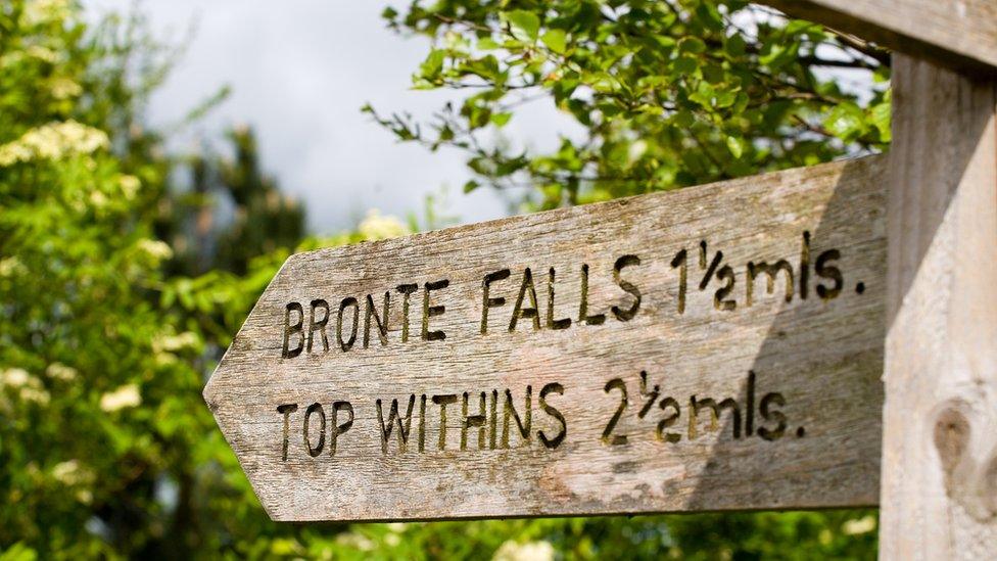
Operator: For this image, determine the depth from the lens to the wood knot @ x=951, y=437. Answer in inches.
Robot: 47.1 inches.
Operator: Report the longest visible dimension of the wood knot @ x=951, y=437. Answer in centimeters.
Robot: 5.0 centimeters.
